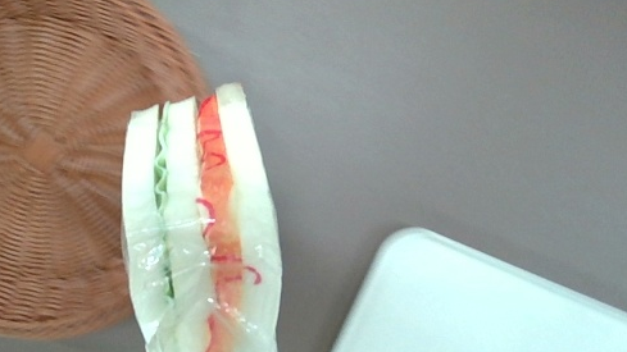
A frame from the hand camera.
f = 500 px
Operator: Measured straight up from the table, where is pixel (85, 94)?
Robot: about 1.5 cm
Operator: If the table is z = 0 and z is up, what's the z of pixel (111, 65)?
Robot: about 1.5 cm
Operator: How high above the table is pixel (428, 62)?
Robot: about 0.0 cm
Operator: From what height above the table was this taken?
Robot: about 43.0 cm
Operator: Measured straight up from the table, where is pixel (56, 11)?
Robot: about 2.2 cm
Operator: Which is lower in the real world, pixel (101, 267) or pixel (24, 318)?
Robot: pixel (101, 267)
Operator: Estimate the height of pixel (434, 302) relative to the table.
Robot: about 0.0 cm
